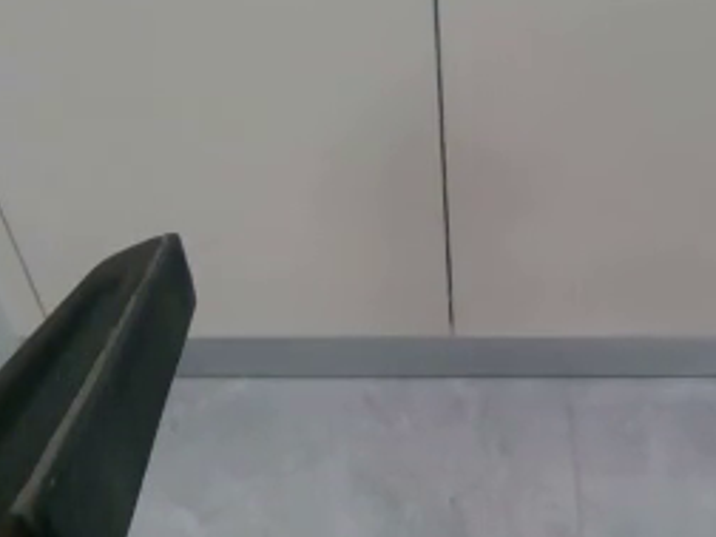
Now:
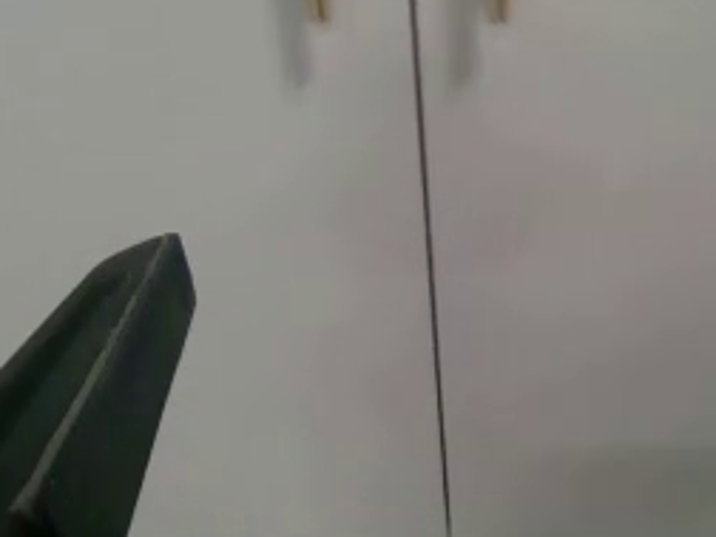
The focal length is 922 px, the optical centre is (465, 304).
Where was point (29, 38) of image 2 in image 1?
out of view
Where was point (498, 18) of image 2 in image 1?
out of view
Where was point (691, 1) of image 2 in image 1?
out of view
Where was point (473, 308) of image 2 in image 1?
[469, 103]
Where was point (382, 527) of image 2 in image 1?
[397, 309]
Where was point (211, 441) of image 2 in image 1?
[268, 225]
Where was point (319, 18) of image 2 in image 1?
out of view
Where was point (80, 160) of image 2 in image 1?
out of view
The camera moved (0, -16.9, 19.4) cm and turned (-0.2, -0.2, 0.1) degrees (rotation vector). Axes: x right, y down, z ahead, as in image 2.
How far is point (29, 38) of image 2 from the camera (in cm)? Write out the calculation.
Match in image 1: out of view, so can't triangulate
Depth: about 43.3 cm
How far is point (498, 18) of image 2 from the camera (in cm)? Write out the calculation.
Match in image 1: out of view, so can't triangulate
Depth: about 41.9 cm
